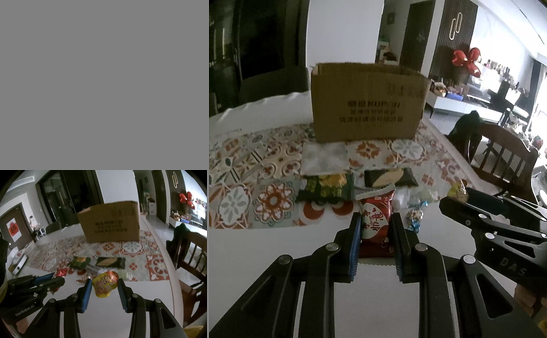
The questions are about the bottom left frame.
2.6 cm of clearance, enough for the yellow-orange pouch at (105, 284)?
no
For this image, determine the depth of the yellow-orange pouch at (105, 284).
4.3 in
